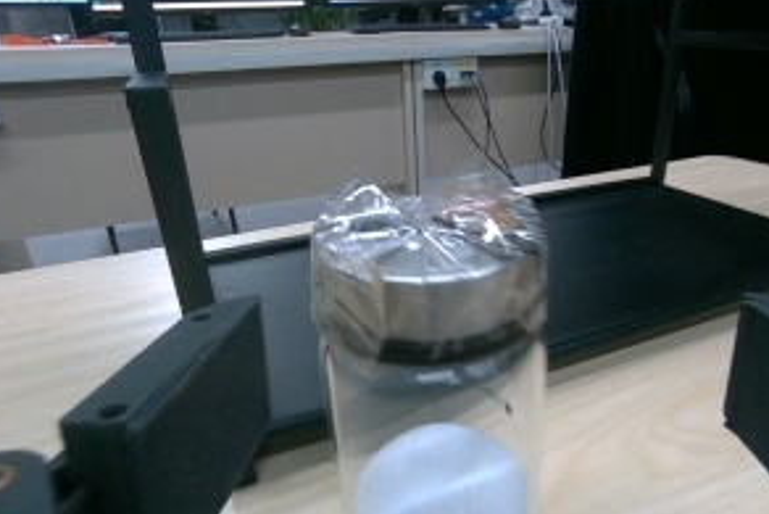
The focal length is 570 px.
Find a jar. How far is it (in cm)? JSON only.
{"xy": [430, 262], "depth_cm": 11.7}
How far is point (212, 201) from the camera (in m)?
1.53
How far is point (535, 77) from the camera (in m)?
1.79
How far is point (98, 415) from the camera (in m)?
0.06
